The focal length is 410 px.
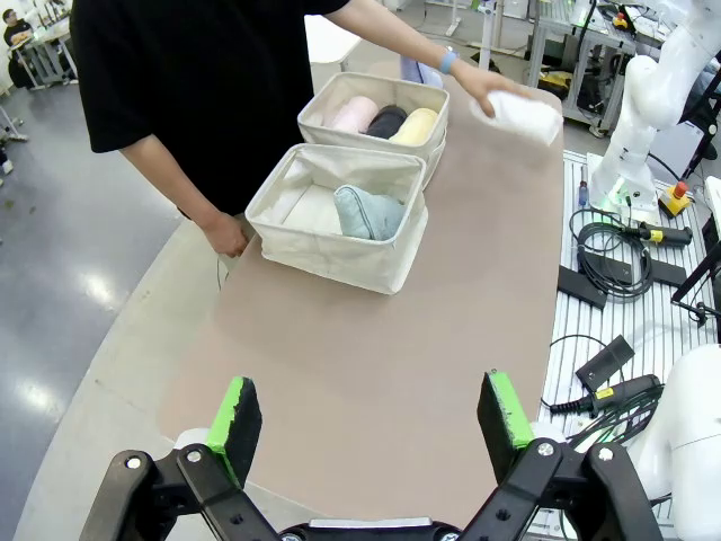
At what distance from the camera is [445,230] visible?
78.2cm

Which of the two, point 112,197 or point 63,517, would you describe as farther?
point 112,197

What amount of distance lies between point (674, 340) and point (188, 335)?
70.30 inches

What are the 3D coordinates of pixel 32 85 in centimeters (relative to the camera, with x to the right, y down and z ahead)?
(-441.5, -256.7, 378.1)

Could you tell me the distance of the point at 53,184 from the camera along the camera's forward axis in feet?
8.124

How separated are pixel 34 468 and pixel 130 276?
3.740 ft

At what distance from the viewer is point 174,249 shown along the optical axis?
200.0cm

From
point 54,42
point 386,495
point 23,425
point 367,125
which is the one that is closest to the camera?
point 386,495

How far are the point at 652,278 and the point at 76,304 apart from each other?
2485 millimetres

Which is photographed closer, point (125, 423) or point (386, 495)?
point (386, 495)

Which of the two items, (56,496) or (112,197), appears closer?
(56,496)

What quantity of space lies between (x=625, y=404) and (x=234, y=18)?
3.440 feet

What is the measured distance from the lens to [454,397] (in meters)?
0.605

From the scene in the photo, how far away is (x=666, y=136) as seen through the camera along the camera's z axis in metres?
1.758

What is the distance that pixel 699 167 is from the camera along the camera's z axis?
6.818 feet

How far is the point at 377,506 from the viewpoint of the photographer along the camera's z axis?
20.52 inches

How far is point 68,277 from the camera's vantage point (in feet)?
6.425

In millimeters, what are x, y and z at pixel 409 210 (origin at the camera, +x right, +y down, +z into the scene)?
(80, -104, 641)

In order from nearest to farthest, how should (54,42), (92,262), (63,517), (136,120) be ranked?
1. (136,120)
2. (63,517)
3. (92,262)
4. (54,42)

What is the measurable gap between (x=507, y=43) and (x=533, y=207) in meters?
3.057

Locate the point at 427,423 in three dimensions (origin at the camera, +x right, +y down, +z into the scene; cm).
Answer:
(10.4, 22.4, 58.6)

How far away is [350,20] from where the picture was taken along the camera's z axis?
744 mm

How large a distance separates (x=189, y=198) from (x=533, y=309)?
27.65 inches
